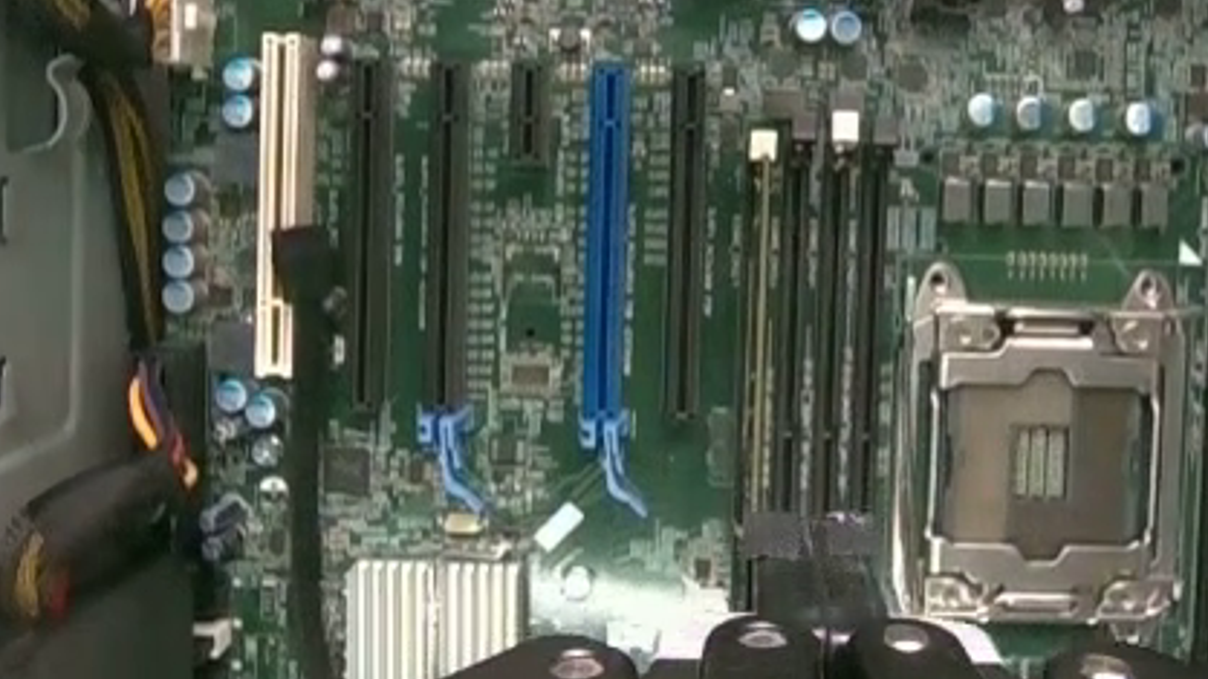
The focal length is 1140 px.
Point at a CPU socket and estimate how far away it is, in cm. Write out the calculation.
Pixel: (1041, 417)
Opposite edges: (1031, 623), (1045, 306)
Apparent size = sqrt((1045 - 1031)**2 + (623 - 306)**2) = 317 px
Physical size ~ 8.4 cm
Distance = focal length * physical size / apparent size = 1140 * 8.4 / 317 = 30.2 cm
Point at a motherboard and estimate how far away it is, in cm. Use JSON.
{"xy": [732, 215], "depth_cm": 29.8}
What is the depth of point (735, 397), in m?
0.300
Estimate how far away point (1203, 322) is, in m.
0.302
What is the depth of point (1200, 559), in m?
0.303
